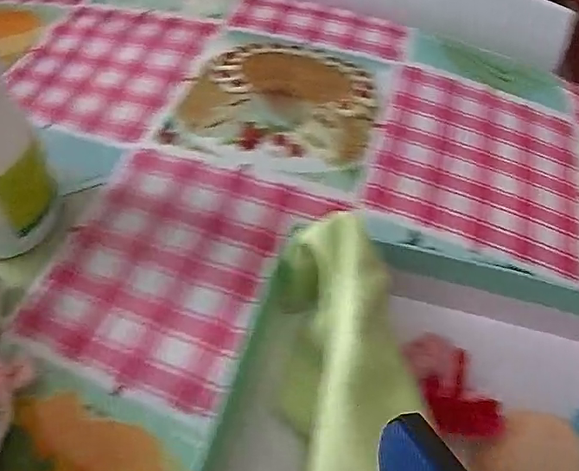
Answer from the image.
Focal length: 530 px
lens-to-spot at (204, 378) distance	20.1 cm
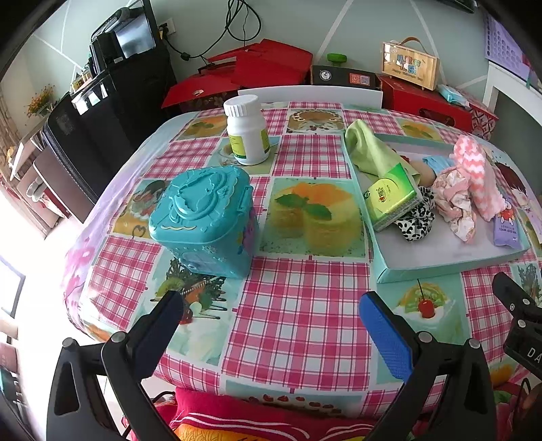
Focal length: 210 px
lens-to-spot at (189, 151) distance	36.2 cm
